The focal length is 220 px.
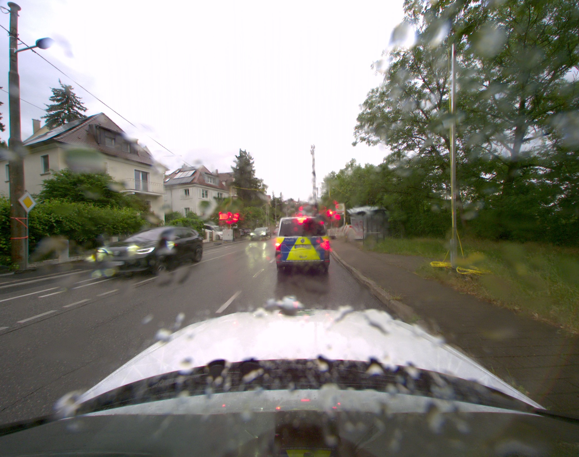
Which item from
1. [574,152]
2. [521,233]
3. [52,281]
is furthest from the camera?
[521,233]

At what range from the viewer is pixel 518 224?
11.5m

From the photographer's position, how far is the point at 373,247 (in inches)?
496

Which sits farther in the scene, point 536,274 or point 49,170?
point 49,170

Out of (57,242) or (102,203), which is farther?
(102,203)

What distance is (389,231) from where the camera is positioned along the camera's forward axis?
22.3 meters

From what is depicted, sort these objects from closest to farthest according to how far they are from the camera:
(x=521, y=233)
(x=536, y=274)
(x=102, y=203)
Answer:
(x=536, y=274) → (x=521, y=233) → (x=102, y=203)

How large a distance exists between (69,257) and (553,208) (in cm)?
2076

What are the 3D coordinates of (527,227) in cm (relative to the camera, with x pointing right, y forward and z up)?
(1208, 1119, -3)

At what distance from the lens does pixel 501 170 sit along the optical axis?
1307 cm

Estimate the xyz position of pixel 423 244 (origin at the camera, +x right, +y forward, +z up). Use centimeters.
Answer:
(743, 1239, -100)

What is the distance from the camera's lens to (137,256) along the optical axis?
23.4ft

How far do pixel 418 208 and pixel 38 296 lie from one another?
22782 millimetres

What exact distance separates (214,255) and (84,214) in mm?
6209

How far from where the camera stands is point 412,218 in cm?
1754

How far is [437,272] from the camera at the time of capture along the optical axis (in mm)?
5222

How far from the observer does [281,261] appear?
23.4ft

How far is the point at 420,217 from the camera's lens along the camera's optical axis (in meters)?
15.9

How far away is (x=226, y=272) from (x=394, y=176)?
1106 cm

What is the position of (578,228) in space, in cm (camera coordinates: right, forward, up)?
(1223, 929, -4)

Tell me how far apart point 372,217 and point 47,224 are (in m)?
19.7

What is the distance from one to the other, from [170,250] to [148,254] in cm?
92

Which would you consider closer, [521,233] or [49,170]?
[521,233]
